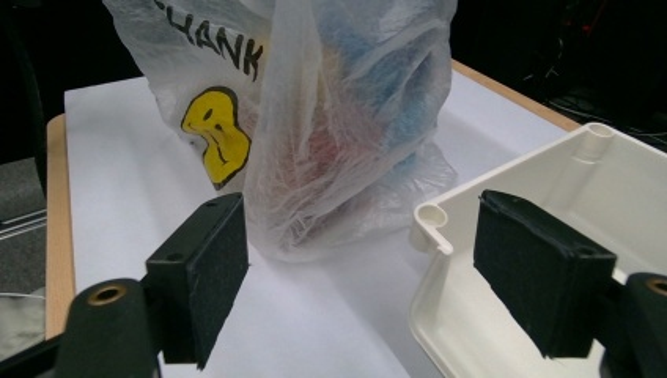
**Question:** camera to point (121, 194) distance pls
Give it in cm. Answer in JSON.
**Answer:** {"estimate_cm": 31.9}

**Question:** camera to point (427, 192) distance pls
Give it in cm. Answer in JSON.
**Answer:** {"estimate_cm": 30.0}

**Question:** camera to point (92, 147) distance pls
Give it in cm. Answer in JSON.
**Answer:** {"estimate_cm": 36.9}

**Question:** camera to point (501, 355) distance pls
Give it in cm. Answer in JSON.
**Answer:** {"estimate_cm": 21.8}

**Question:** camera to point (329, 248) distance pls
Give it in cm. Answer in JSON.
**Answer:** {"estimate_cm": 27.2}

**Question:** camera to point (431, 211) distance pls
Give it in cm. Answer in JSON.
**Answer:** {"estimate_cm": 20.0}

